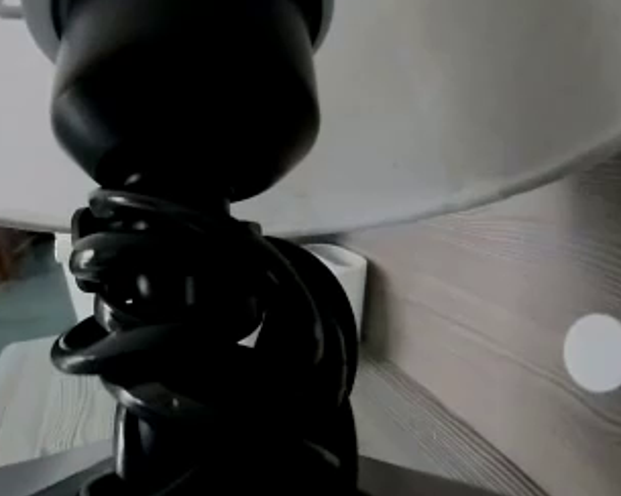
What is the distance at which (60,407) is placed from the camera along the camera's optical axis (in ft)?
0.697

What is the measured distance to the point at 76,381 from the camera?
0.831 ft

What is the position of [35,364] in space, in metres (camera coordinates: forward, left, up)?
(0.259, 0.326, -0.143)

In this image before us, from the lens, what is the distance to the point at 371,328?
0.366m

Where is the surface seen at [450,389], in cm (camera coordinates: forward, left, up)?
(28.0, -13.9, -12.9)

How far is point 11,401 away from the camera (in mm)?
197

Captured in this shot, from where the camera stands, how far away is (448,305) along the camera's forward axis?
280 mm

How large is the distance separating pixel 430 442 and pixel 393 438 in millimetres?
33

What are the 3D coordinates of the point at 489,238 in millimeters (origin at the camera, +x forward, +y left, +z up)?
(242, -141, 9)

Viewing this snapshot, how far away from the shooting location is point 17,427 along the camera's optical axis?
0.173 metres

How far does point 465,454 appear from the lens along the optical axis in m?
0.230

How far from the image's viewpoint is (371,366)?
0.338 metres

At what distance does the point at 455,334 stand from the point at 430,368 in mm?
49

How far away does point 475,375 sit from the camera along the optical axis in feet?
0.849
